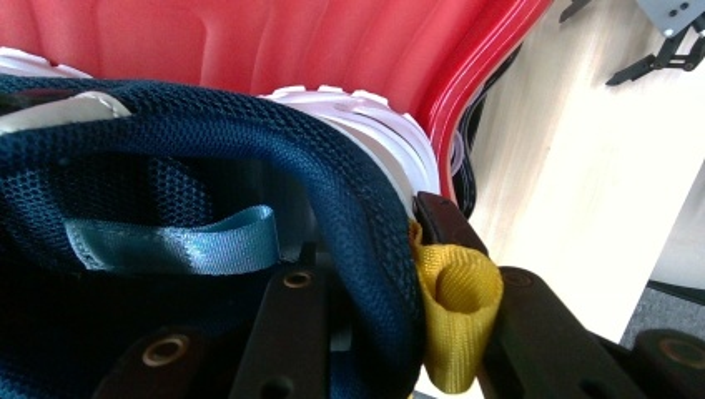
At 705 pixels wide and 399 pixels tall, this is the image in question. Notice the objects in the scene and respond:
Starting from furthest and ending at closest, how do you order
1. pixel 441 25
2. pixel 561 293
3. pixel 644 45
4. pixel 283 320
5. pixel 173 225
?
pixel 561 293 > pixel 644 45 > pixel 441 25 > pixel 173 225 > pixel 283 320

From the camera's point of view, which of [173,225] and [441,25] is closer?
[173,225]

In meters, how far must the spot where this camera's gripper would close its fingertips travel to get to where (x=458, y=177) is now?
0.265

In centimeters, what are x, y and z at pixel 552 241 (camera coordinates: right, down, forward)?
(25.1, 5.3, 45.1)

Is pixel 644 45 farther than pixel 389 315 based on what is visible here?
Yes

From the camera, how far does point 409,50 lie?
15.5 centimetres

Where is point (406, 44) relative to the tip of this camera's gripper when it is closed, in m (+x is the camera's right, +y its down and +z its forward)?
(0.013, -0.074, 0.041)

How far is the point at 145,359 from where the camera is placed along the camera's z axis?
0.055 metres

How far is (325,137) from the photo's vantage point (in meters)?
0.080

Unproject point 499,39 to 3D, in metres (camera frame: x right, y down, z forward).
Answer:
(0.059, -0.065, 0.145)

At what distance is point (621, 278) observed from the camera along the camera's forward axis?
436 millimetres

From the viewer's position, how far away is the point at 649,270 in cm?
42.4

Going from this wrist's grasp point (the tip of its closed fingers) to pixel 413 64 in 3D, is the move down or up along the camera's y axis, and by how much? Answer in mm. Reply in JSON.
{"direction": "up", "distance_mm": 66}

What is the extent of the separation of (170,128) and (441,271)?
6.4cm

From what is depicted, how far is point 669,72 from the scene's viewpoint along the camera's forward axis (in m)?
0.376

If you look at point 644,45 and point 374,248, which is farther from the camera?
point 644,45

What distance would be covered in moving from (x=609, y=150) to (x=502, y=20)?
354mm

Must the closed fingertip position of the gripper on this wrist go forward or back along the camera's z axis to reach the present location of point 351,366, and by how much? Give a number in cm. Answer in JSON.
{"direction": "back", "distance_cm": 3.5}

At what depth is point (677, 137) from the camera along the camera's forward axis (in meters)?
0.387

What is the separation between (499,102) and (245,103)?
16.37 inches

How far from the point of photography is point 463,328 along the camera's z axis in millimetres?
66

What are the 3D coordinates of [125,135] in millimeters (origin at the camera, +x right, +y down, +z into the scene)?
(-47, -13, 74)

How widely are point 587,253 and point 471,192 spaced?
0.657 feet

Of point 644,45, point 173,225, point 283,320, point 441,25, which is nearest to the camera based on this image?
point 283,320

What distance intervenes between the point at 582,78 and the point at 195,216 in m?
0.451

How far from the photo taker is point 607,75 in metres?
0.393

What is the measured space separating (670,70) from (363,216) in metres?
0.468
